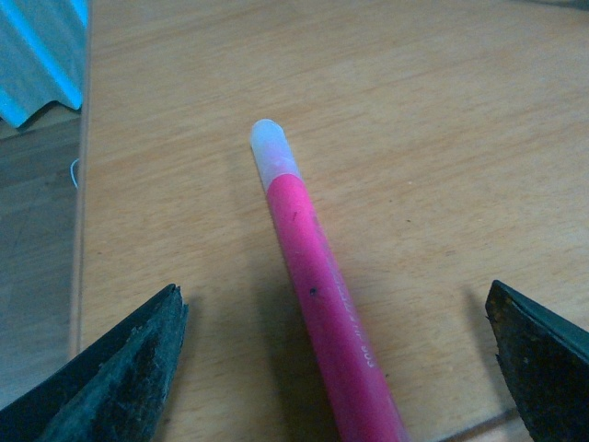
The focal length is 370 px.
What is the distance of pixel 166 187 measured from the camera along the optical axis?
0.156 metres

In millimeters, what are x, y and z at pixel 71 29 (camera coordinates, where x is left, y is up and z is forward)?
(580, 513, 946)

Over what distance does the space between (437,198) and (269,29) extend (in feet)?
0.546

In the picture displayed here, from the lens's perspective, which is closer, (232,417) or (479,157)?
(232,417)

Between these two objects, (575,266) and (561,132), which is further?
(561,132)

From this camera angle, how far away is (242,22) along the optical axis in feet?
0.802

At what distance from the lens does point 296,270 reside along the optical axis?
11.3cm

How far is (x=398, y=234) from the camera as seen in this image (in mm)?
128

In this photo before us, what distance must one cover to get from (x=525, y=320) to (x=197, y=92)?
182 mm

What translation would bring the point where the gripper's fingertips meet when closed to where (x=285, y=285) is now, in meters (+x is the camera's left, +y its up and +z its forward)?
(0.012, 0.002, 0.020)

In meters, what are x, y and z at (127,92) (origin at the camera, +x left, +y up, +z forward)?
(0.095, 0.076, 0.207)

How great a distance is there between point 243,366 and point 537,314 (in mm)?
78

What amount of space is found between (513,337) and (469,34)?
18.7 centimetres

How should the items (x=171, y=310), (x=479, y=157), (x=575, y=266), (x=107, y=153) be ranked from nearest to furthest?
1. (x=171, y=310)
2. (x=575, y=266)
3. (x=479, y=157)
4. (x=107, y=153)

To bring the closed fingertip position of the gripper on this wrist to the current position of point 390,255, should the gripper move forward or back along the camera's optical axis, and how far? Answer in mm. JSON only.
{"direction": "forward", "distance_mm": 22}

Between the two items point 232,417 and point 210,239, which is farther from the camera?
point 210,239

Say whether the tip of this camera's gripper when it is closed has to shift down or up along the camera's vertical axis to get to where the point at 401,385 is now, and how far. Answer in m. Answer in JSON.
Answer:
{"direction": "down", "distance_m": 0.022}

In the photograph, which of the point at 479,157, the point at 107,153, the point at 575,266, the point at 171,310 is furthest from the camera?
the point at 107,153

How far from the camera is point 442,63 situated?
0.191 metres

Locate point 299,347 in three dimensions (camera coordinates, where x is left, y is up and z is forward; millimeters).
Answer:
(-2, -36, 109)

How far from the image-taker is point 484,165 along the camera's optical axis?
0.144 metres

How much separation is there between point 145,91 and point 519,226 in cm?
19.5

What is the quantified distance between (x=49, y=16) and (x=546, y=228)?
1.187 meters

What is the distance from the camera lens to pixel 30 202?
2.933 ft

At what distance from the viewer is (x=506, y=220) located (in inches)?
5.05

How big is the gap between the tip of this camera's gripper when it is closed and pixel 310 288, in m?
0.007

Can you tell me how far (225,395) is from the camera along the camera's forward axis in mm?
104
